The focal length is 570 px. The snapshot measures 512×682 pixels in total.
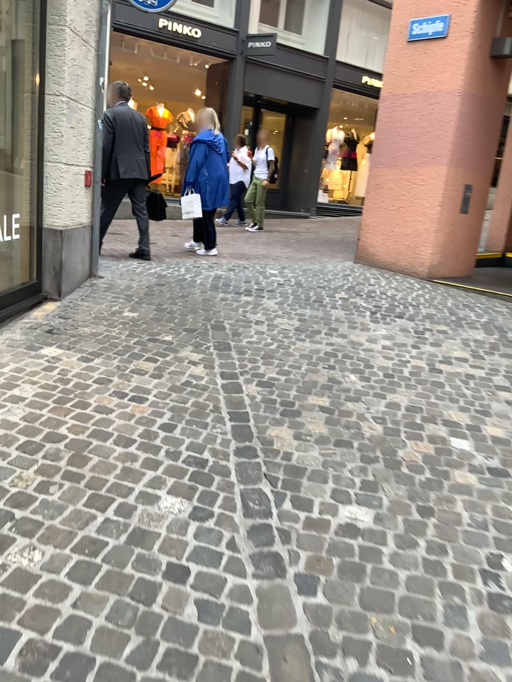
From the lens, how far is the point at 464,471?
8.25 ft

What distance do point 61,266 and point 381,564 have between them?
3227 millimetres

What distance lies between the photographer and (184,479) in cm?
228

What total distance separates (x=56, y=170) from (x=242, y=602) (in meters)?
3.32

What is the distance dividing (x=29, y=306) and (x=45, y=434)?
1.91 metres

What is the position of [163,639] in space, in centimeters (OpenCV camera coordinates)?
(-25, 83, 155)

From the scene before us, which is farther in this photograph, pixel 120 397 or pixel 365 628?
pixel 120 397

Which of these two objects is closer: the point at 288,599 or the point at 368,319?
the point at 288,599

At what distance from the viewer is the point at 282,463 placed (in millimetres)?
2486

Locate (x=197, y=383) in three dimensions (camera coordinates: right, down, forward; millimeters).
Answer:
(-319, 277, 3158)

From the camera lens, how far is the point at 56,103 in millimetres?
3941

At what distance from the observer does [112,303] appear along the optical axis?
431 centimetres

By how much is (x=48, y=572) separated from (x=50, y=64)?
11.3 ft

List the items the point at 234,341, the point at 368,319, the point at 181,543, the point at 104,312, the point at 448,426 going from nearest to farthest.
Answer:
the point at 181,543, the point at 448,426, the point at 234,341, the point at 104,312, the point at 368,319

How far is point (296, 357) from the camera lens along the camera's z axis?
366cm

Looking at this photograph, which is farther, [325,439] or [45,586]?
[325,439]

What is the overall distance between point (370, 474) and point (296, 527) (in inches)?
20.1

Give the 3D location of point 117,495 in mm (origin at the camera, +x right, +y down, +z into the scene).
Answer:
(-506, 596, 2098)

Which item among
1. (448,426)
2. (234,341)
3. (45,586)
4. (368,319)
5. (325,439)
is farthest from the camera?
(368,319)

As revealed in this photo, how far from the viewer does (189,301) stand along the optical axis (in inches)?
182

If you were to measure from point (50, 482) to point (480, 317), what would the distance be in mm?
3797

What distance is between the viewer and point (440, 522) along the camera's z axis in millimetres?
2160

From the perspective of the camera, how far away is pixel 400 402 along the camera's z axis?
3.13 m
